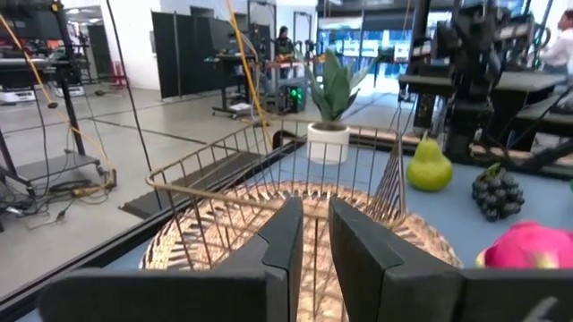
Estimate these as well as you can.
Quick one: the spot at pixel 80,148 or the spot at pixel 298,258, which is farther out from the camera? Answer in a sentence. From the camera's viewpoint, the farther of the spot at pixel 298,258 and the spot at pixel 80,148 is the spot at pixel 80,148.
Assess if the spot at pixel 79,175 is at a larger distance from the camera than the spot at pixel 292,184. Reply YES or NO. YES
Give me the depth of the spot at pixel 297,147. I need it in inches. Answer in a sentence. The camera's distance to the spot at pixel 297,147 comes out to 29.3 inches.
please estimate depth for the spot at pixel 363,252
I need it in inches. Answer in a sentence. The estimated depth of the spot at pixel 363,252 from the camera is 2.7 inches.
